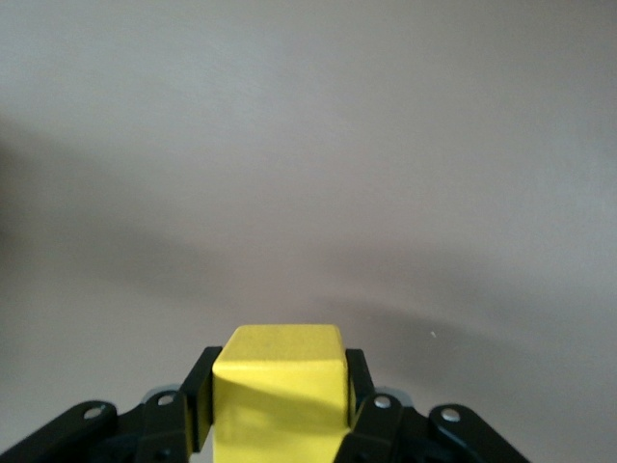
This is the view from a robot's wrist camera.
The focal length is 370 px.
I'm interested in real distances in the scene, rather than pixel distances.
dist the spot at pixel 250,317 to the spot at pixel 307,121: 18.9 cm
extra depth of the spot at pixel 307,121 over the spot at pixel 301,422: 18.9 cm
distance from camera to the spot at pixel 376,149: 31.7 cm
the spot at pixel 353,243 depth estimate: 33.3 cm
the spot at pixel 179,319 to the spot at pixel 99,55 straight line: 25.5 cm
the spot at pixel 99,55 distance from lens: 33.1 cm
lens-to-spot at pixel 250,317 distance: 35.7 cm
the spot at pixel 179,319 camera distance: 36.7 cm
